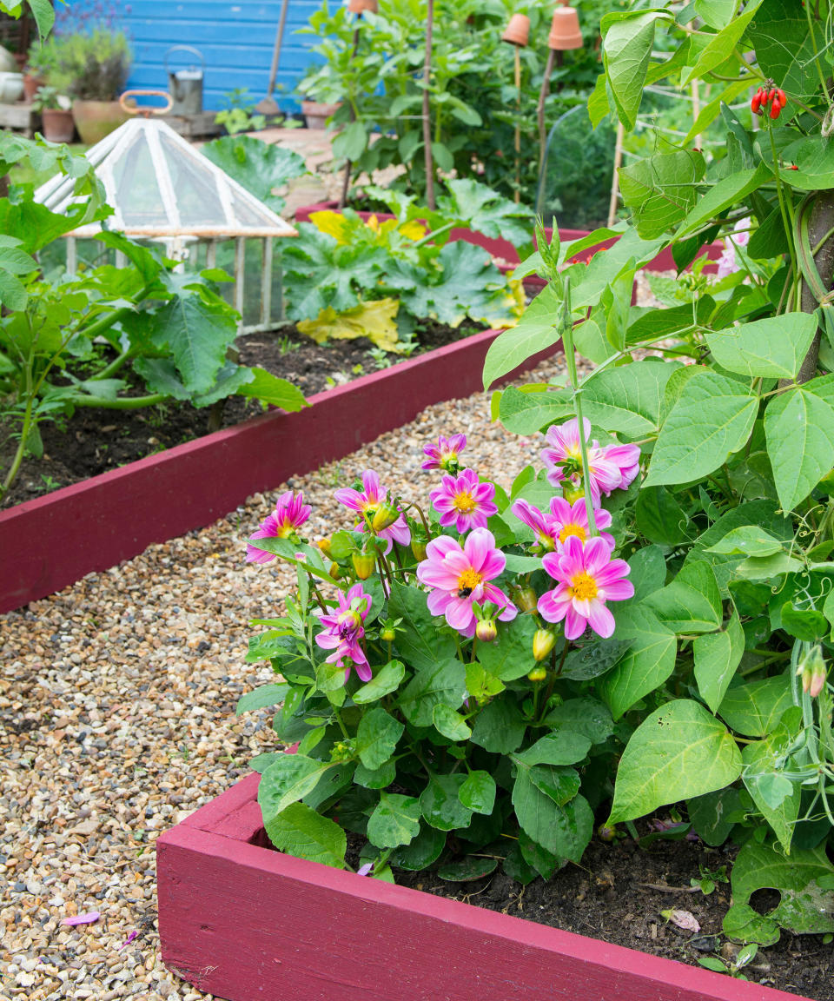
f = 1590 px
the large green leaf at column 774, row 778 camera range = 4.9 ft
distance from the large green leaf at column 774, row 778 to the red painted wooden edging at column 509, row 249 = 8.3 ft
the large green leaf at column 774, row 778 max extent = 0.4 ft
breadth of the red painted wooden edging at column 509, row 249 = 0.4 ft
the red painted wooden edging at column 509, row 249 distance to camera = 12.6 ft
